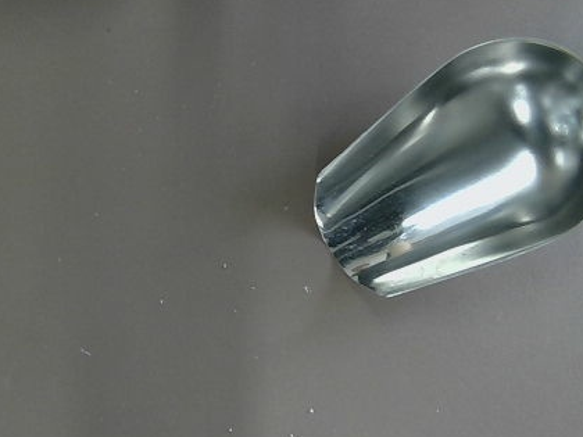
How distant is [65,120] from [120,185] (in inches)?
1.75

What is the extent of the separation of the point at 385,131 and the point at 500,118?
0.179ft

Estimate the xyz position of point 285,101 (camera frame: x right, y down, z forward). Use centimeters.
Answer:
(-0.3, -6.1, 33.7)

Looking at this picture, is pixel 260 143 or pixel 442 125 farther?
pixel 260 143

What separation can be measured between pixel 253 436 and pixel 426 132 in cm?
17.8

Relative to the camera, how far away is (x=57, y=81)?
34.4 cm

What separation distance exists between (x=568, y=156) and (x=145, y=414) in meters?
0.247

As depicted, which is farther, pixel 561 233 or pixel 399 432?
pixel 399 432

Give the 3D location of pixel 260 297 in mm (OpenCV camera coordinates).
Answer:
(-16, 41, 334)

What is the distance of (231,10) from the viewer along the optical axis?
0.341 meters

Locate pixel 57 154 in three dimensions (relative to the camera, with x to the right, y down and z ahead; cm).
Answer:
(-12.2, -3.3, 34.2)

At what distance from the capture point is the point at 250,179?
1.104 ft

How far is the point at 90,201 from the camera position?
34.1 centimetres

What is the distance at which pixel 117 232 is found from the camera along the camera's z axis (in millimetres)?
339

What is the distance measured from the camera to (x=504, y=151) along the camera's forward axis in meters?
0.301

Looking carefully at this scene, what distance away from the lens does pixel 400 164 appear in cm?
30.7

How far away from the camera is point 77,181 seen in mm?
341

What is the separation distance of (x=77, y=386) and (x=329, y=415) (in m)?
0.132

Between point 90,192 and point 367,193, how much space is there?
0.472ft

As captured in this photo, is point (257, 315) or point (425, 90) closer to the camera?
point (425, 90)

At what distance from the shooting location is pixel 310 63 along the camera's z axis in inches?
13.28
